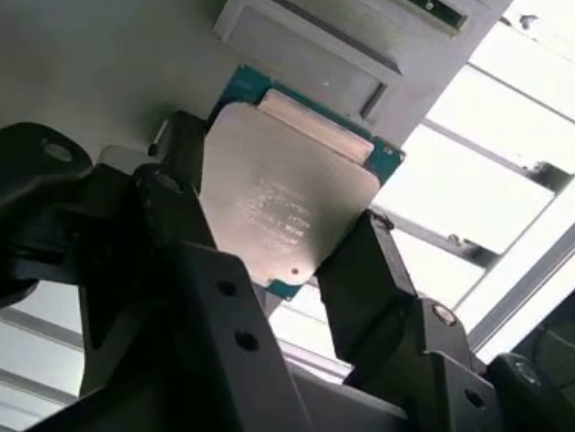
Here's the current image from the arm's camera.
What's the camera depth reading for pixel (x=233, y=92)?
133 mm

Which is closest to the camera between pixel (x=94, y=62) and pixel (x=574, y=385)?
pixel (x=94, y=62)

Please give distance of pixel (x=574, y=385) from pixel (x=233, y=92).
1569 mm

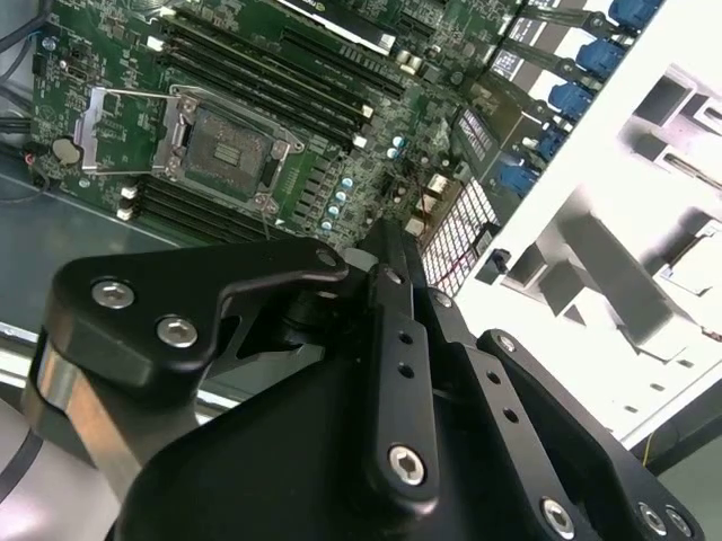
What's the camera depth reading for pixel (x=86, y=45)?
304 mm

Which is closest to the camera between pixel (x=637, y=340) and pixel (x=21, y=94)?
pixel (x=637, y=340)

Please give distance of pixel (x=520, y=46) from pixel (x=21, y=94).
360 mm

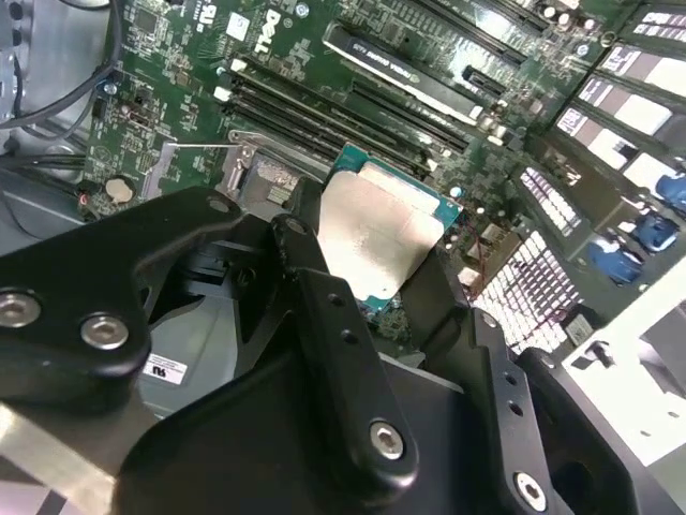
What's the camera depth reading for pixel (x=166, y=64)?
279 mm

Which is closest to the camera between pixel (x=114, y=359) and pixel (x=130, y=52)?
pixel (x=114, y=359)

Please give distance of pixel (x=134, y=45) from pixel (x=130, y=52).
5 mm

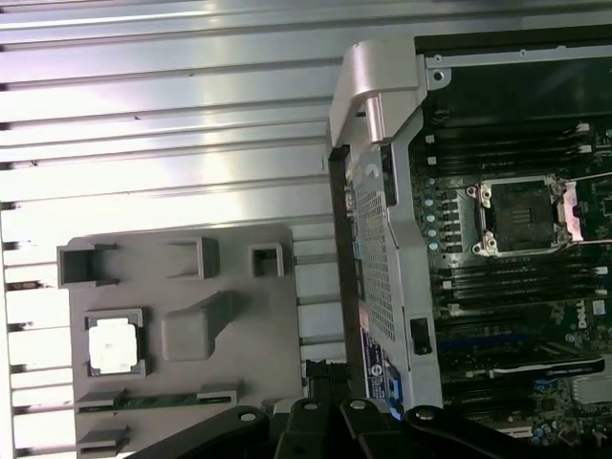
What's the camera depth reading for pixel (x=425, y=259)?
207 mm

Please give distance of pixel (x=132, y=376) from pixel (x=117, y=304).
69 mm

